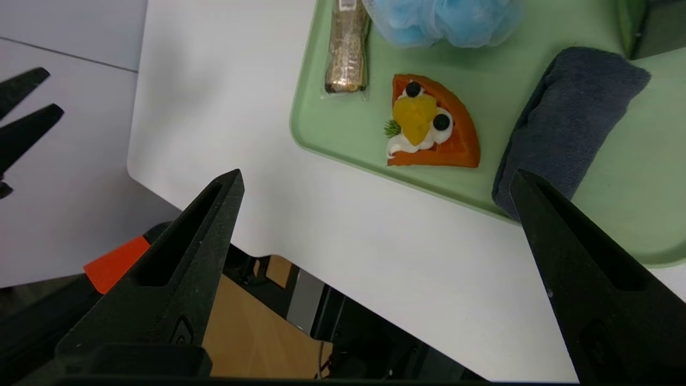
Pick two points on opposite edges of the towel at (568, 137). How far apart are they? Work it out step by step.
True size ≈ 6.0 cm
Endpoints: (524, 108), (595, 155)
Size in the image = √((595 − 524)² + (155 − 108)²) = 85 px
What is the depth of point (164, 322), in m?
0.066
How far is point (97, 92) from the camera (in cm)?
61.1
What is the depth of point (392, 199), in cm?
35.6
